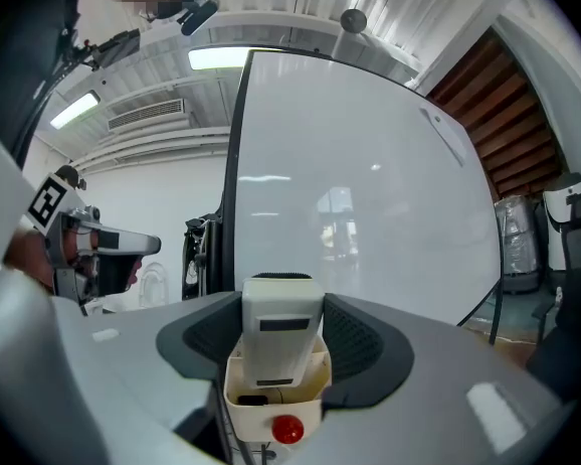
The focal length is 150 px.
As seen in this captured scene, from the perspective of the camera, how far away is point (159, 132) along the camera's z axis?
1.37 metres

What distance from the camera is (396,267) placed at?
0.852 feet

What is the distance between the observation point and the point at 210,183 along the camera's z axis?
1.95 metres

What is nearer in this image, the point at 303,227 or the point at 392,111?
the point at 303,227

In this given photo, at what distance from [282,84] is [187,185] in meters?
2.21

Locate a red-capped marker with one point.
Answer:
(287,429)

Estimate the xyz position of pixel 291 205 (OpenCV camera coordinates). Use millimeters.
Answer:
(1, -42, 237)

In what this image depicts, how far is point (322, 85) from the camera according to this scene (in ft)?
0.97

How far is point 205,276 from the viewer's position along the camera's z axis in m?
0.19

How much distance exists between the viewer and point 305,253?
0.758 ft

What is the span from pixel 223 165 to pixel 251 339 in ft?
7.91

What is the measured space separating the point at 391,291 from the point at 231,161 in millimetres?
372

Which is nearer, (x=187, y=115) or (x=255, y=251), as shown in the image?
(x=255, y=251)

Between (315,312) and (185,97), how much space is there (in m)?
2.42

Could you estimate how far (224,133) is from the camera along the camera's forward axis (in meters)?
1.61

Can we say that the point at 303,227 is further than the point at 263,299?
Yes

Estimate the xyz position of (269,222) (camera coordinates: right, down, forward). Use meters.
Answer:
(-0.031, -0.014, 0.227)

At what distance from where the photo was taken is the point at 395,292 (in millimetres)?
254

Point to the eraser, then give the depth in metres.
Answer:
[278,326], 0.088 metres

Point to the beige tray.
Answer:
(272, 408)
